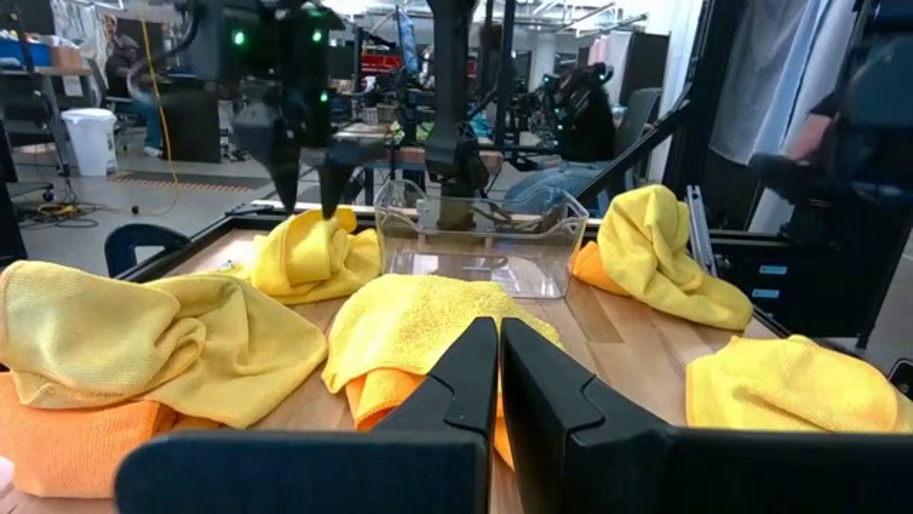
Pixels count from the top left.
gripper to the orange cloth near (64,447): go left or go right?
Relative to my fingers, the orange cloth near (64,447) is on my left.
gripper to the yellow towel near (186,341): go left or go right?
Relative to my fingers, the yellow towel near (186,341) is on my left.
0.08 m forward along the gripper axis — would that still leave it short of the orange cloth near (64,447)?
yes
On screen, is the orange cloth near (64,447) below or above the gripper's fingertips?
In the picture, the orange cloth near (64,447) is below the gripper's fingertips.
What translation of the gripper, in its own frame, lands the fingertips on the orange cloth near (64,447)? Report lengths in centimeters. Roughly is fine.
The TCP reaches the orange cloth near (64,447) after a tool-frame translation of 24 cm to the left, 13 cm down and 11 cm forward.
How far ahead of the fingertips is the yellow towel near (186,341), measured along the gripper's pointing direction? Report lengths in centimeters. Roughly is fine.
Moving straight along its axis, the tool tip reaches the level of the yellow towel near (186,341) after 19 cm.
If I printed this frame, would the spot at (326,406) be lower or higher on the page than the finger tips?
The spot at (326,406) is lower in the frame.
